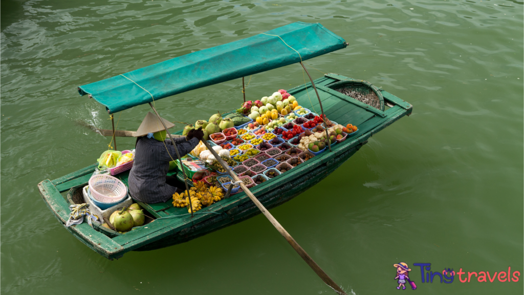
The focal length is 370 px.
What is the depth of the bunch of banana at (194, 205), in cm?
514.8
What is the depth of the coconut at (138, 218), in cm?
515.6
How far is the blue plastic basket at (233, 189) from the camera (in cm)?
546.9
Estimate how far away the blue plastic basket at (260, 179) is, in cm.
577.3
